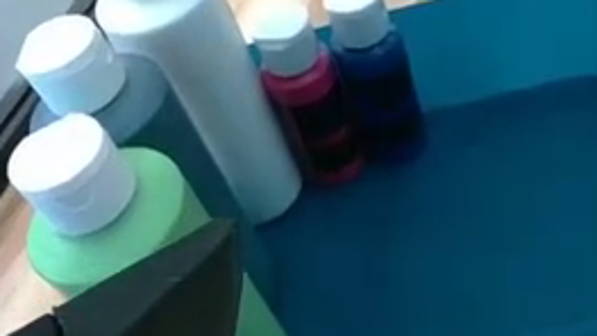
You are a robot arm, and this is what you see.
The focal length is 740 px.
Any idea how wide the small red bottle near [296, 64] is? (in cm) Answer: 3.0cm.
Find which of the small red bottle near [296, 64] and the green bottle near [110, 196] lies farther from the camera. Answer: The small red bottle.
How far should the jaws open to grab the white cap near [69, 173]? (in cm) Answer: 2.6cm.
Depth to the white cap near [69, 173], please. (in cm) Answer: 19.2cm.
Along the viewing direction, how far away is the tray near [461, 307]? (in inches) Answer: 12.7in.
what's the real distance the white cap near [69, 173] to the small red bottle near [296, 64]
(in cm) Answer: 14.3cm.
